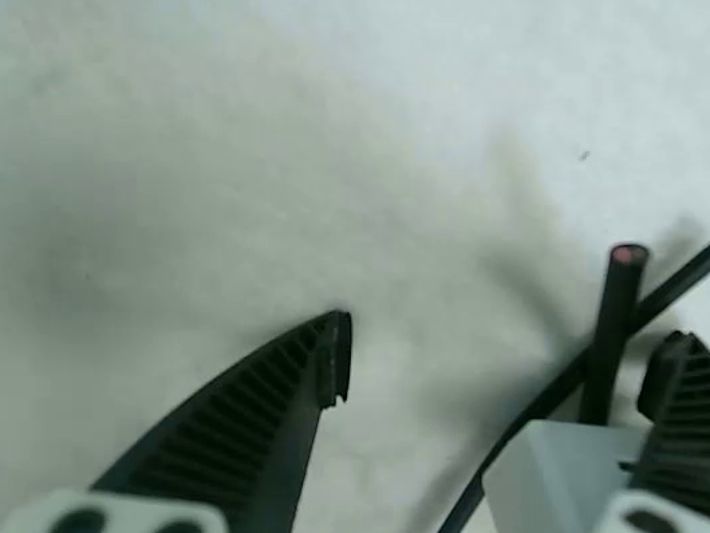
(1) Which is closer: the point at (x=169, y=474), the point at (x=118, y=190)?
Solution: point at (x=169, y=474)
(2) Report the point-to-point distance between the point at (x=446, y=31) and the point at (x=615, y=154). Answer in centimetres. Digits only.
Solution: 3.9
(3) what is distance of the point at (x=373, y=398) to the camera
Answer in centimetres. Digits only.
Solution: 13.7
(4) distance camera the point at (x=401, y=310)
Answer in centimetres. Digits only.
Solution: 12.7
(5) What's the distance to the point at (x=583, y=214) from the camera position? Answer in centimetres. Digits only.
Solution: 11.6
(6) From this vantage point, how far off is the point at (x=446, y=31)? Answer in centimetres. Digits only.
Solution: 10.5
(7) Quick one: depth of the point at (x=615, y=154)? Answer in centimetres. Digits only.
Solution: 11.2
(8) How far off is the point at (x=401, y=310) from the point at (x=583, y=214)? Answer in centimetres. Digits only.
Solution: 4.1
